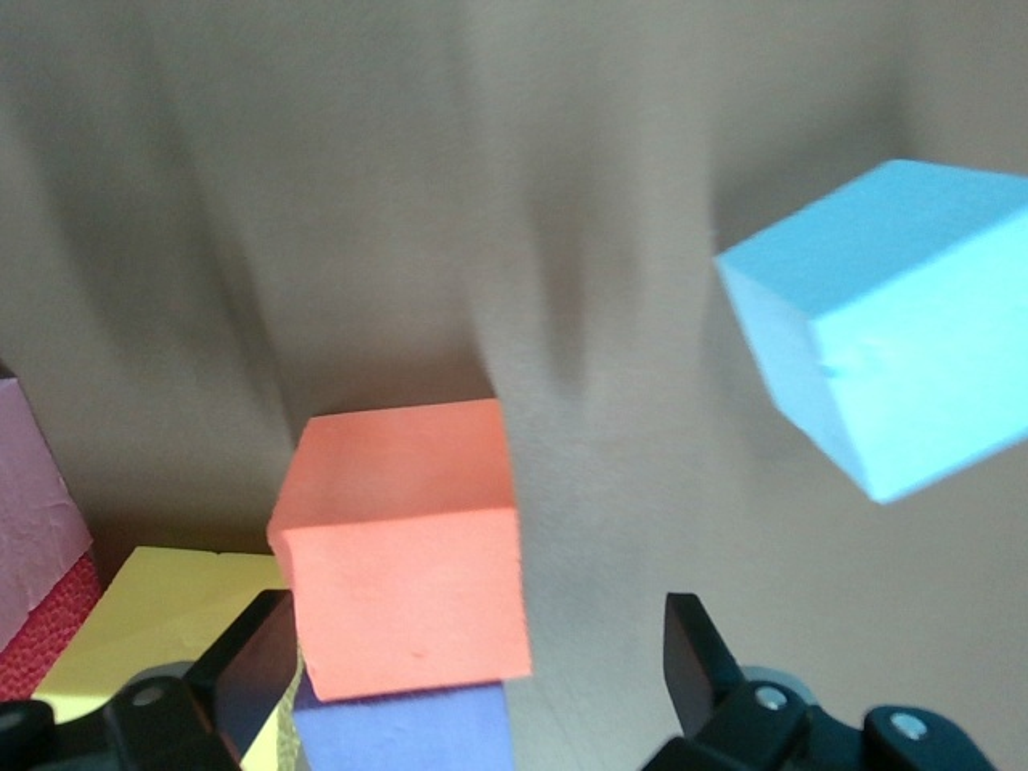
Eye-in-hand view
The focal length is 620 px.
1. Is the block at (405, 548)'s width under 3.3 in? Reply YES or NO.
YES
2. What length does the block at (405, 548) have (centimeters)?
8.1 cm
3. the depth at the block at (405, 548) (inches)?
5.8 in
